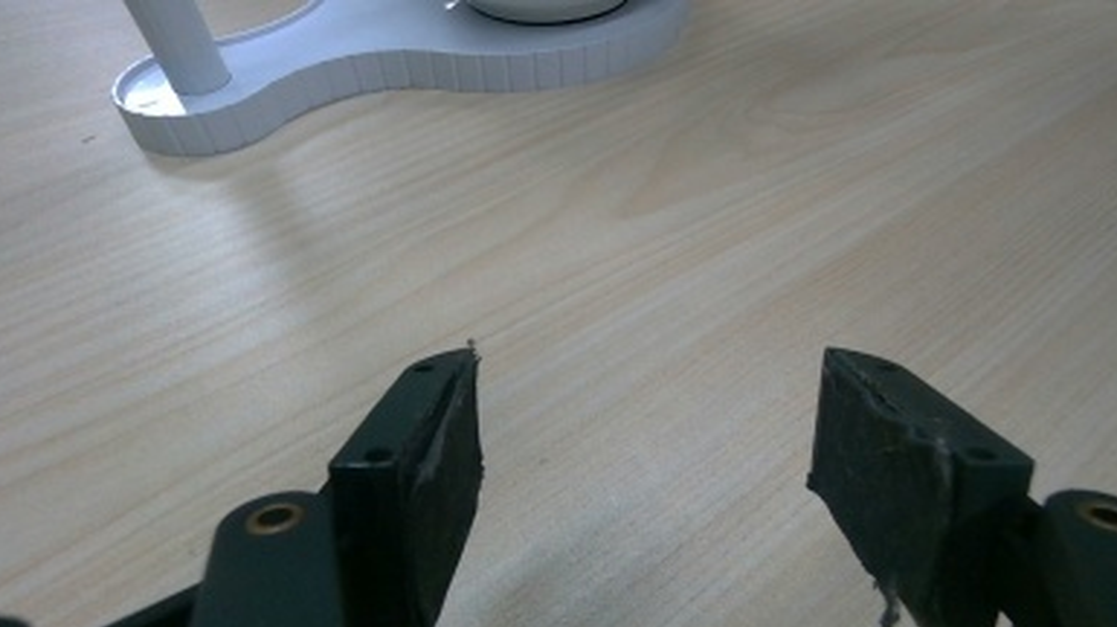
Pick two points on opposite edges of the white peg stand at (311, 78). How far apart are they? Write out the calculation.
Physical size ≈ 18.1 cm
Edge pixels: (120, 78), (607, 78)
Apparent size = 607 − 120 = 487 px
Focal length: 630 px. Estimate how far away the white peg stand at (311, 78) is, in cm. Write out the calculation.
Distance from the camera = focal length × physical size / apparent size = 630 × 18.1 / 487 = 23.4 cm
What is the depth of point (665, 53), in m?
0.271
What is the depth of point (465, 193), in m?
0.208
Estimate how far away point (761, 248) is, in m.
0.191
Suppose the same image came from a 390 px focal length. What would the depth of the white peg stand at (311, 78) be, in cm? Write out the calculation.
Distance from the camera = focal length × physical size / apparent size = 390 × 18.1 / 487 = 14.5 cm
